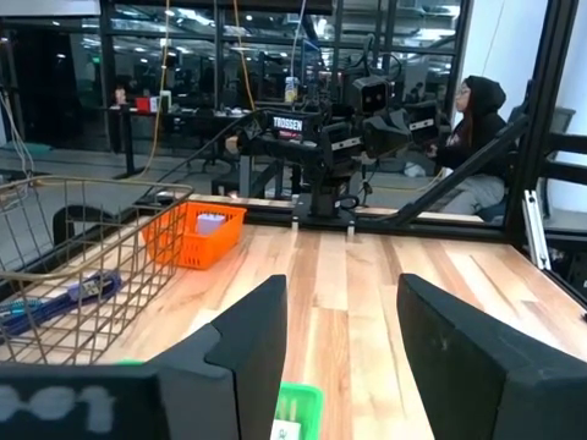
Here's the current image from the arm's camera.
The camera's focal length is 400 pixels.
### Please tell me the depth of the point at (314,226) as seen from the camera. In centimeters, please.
The depth is 77.1 cm.

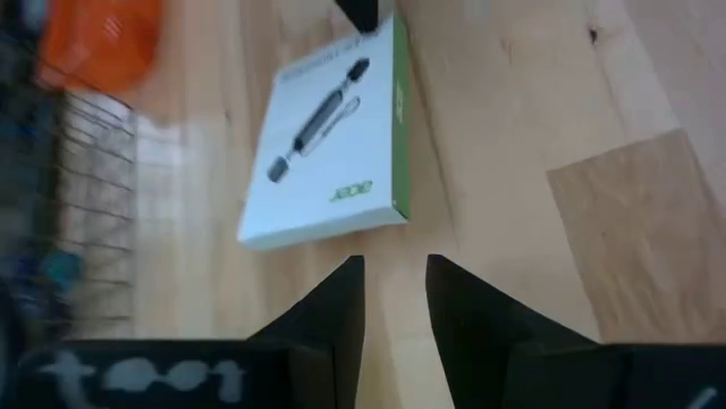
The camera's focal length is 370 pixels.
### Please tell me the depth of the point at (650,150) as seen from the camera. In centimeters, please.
The depth is 13.2 cm.

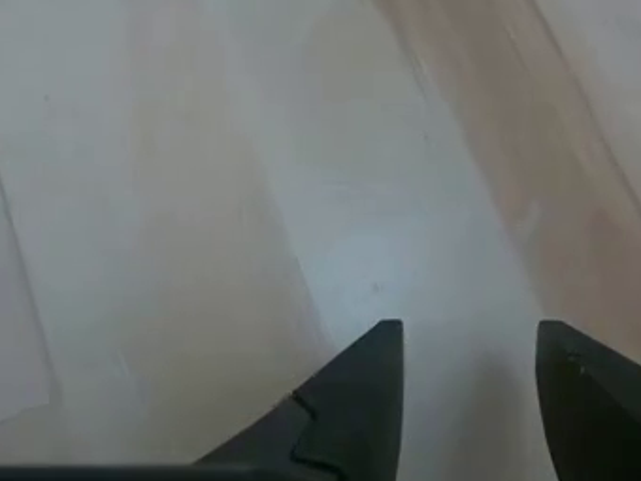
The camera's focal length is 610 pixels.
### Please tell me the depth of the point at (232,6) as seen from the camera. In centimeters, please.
The depth is 13.4 cm.

